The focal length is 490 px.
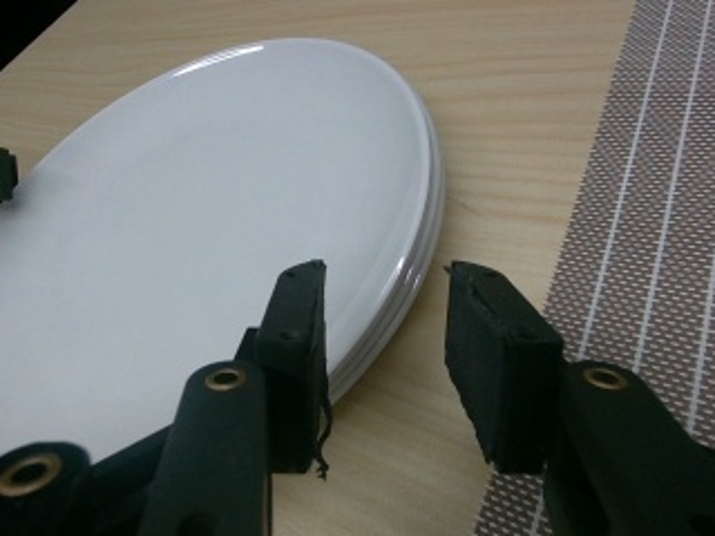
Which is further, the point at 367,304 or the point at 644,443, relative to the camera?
the point at 367,304

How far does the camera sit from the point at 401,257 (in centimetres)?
13.1

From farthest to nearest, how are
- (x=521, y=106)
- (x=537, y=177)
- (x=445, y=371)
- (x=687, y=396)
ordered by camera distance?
(x=521, y=106) → (x=537, y=177) → (x=445, y=371) → (x=687, y=396)

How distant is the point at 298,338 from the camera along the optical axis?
0.07m

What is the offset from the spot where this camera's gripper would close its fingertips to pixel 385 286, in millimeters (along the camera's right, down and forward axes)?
(1, -1, 17)

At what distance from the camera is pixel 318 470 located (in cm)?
13.6

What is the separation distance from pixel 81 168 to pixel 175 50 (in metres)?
0.14

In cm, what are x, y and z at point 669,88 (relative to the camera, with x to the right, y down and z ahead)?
(10.7, -6.2, 16.9)

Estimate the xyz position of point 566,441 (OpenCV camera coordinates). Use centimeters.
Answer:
(2.7, 2.3, 6.4)

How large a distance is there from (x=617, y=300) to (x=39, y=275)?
0.23 metres

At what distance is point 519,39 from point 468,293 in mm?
175

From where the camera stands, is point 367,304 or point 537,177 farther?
point 537,177

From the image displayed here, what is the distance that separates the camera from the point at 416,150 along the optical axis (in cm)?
16.4

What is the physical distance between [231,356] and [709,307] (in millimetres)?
140

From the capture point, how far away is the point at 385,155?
18.1cm

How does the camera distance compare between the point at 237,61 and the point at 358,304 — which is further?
the point at 237,61

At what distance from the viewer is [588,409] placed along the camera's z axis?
0.196ft

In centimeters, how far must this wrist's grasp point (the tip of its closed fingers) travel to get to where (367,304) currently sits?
1.9

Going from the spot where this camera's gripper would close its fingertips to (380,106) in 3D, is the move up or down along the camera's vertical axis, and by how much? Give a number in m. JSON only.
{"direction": "up", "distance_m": 0.069}

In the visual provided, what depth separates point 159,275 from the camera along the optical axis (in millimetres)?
197

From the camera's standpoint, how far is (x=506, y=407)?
0.07 meters

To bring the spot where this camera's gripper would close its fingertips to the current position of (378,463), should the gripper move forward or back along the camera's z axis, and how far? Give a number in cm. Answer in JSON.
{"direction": "forward", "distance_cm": 1.9}

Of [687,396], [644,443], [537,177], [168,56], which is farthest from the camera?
[168,56]

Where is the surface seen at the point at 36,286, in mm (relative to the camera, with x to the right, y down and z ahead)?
(-140, 8, 207)

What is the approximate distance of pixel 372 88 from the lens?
194 millimetres

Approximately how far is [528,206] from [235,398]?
0.419 feet
